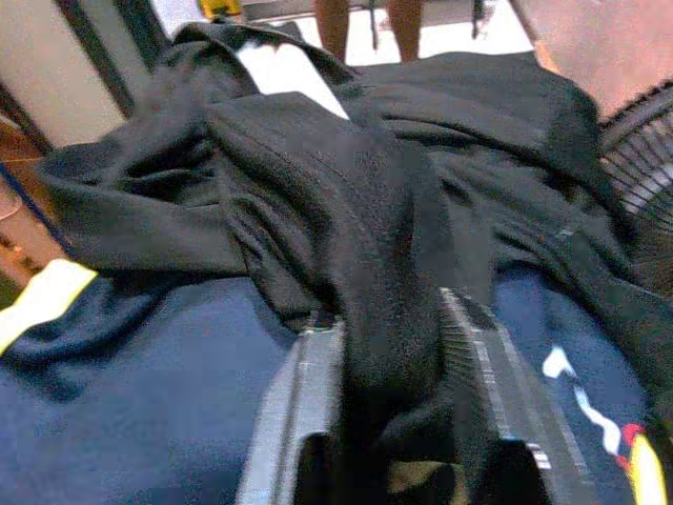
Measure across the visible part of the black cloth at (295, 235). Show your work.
Physical size ≈ 21.6 cm
Endpoints: (58, 210), (630, 272)
Size in the image = √((630 − 58)² + (272 − 210)²) = 575 px
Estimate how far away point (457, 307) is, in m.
0.09
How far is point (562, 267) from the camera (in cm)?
15.7
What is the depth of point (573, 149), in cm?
19.0
